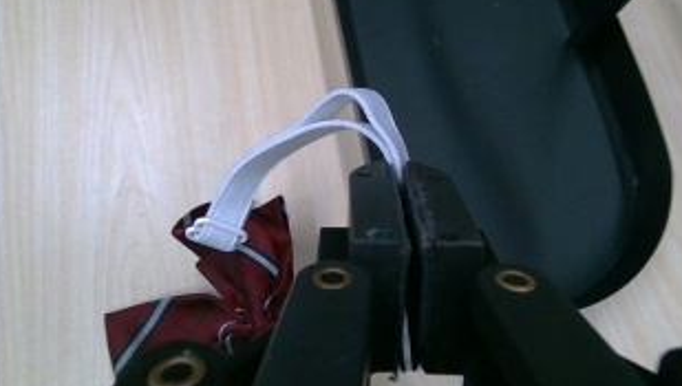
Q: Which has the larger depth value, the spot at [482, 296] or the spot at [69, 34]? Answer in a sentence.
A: My answer is the spot at [69, 34].
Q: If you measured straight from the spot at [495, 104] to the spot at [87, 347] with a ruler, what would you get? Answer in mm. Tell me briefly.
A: Somewhere around 255 mm.
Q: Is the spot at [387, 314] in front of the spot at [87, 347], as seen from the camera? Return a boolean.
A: true
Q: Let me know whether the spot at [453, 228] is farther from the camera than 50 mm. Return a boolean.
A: true
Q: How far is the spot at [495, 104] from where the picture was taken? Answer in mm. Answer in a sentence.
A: I'd estimate 279 mm.
